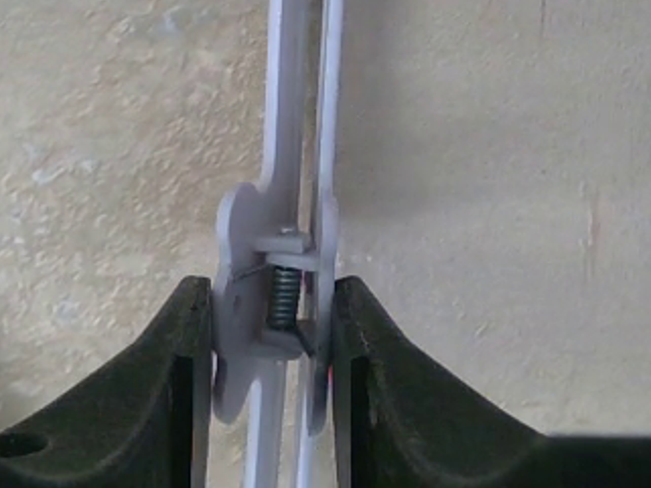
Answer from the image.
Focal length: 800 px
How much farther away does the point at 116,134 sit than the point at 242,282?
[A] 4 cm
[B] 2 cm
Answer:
A
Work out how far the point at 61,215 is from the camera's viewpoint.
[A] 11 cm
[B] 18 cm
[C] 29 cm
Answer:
B
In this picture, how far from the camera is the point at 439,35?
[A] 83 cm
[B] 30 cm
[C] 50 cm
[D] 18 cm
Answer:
D
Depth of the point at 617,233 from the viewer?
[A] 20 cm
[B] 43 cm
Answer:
A
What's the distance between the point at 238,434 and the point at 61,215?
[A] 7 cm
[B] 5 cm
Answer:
A
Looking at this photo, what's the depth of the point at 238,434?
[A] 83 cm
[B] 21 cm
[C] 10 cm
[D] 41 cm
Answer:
B
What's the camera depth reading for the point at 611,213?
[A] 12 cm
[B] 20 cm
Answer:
B
